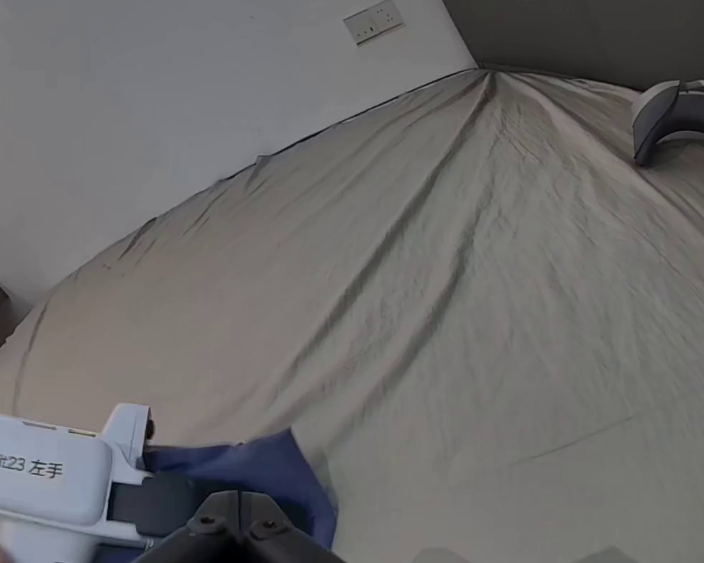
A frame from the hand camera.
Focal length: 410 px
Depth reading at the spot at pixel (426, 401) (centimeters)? 29.6
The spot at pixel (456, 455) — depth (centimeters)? 25.1
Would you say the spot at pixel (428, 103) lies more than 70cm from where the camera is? Yes
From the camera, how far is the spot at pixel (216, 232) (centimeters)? 89.1
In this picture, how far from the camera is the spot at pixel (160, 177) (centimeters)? 136.6
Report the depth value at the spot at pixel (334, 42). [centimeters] 120.4
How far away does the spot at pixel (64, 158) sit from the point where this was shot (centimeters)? 125.8
